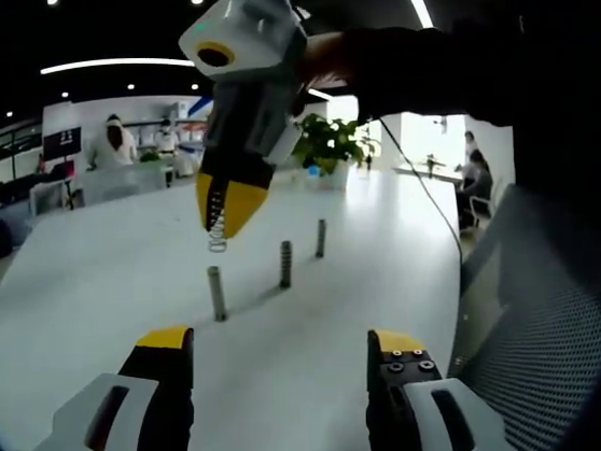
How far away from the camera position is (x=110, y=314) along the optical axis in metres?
0.179

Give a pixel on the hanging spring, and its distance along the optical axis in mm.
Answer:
(215,228), 180 mm

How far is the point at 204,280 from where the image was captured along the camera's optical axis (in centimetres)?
27.7

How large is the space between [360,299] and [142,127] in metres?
5.107

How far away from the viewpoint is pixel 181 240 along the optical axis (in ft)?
1.323

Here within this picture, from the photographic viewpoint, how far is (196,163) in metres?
2.715

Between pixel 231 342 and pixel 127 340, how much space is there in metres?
0.108

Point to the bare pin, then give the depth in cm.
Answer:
(218, 294), 19.9 cm

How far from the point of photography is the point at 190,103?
4196 millimetres

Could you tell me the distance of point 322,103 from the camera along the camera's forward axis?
5035 millimetres

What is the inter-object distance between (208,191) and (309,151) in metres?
0.809

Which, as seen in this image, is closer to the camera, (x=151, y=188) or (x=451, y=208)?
(x=451, y=208)

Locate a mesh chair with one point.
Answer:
(546, 313)

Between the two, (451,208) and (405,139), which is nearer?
(451,208)

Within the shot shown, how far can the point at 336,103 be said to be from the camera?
487.1cm

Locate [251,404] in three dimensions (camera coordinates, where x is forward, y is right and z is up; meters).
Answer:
(0.123, -0.033, -0.128)

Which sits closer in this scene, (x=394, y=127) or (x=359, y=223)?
(x=359, y=223)

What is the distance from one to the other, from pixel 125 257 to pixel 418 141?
474.6 cm

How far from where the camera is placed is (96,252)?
31.5 cm

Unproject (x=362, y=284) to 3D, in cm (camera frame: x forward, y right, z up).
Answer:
(28.4, 8.1, -7.7)
